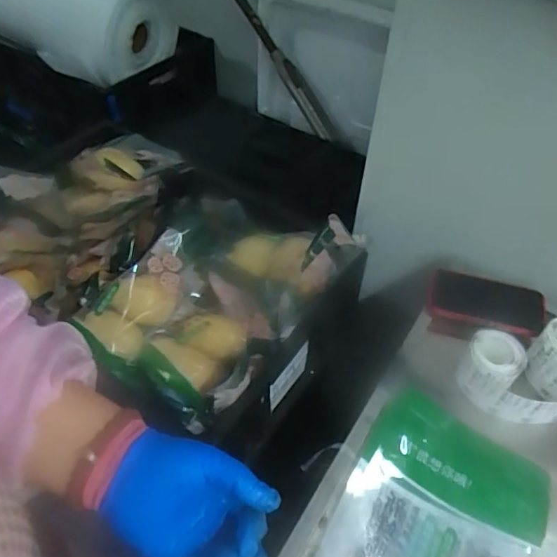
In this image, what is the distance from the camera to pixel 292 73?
3.930ft

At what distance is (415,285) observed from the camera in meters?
0.905

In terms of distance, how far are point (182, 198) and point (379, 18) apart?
2.064 feet

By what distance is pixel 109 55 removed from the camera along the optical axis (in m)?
1.190

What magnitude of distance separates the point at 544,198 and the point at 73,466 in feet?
2.243

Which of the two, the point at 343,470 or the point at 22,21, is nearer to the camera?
the point at 343,470

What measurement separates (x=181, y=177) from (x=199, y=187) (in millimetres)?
35

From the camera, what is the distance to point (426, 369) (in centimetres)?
75.2

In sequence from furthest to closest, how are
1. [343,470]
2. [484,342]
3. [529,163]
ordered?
[529,163] → [484,342] → [343,470]

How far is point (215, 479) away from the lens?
383 mm

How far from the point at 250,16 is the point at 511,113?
0.698m

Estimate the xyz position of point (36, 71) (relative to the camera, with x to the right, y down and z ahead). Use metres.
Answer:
(-0.546, -0.469, 1.190)

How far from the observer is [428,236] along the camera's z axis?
0.870 meters

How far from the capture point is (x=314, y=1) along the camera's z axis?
3.675 ft

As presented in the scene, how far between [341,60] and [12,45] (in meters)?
0.759

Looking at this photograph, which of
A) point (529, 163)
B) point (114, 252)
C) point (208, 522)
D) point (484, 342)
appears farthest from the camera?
point (114, 252)

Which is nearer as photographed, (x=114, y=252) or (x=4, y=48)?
(x=114, y=252)

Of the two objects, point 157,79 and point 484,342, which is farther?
point 157,79

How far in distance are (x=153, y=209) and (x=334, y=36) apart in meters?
0.606

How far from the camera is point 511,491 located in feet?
1.809

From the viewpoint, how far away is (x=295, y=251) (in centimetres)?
75.7

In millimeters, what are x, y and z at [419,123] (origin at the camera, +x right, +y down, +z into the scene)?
(230, -250, 799)

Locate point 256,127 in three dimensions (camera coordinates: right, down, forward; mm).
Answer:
(-53, -385, 1290)
